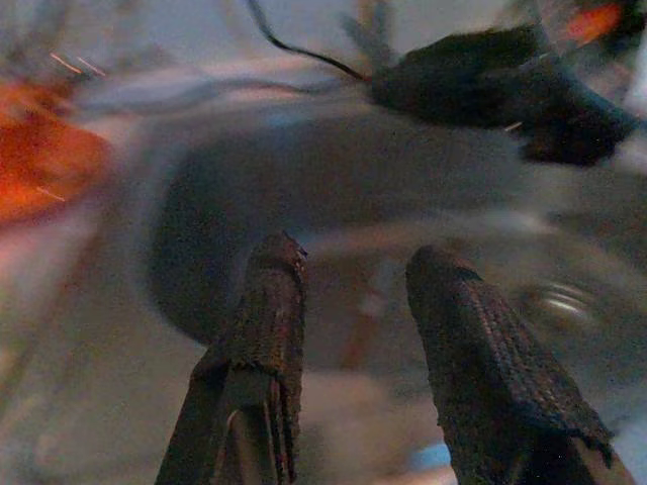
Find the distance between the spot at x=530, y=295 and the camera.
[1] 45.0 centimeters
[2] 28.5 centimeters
[1]
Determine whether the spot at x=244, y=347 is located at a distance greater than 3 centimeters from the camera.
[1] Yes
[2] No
[1]
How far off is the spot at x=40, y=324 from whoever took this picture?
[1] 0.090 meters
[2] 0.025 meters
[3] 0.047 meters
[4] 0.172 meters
[4]
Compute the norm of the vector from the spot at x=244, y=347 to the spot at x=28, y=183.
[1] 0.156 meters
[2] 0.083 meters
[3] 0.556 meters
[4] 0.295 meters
[4]
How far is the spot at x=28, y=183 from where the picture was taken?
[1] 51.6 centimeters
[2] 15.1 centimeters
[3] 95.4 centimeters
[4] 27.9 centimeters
[4]
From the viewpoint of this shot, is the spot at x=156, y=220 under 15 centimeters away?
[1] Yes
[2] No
[2]
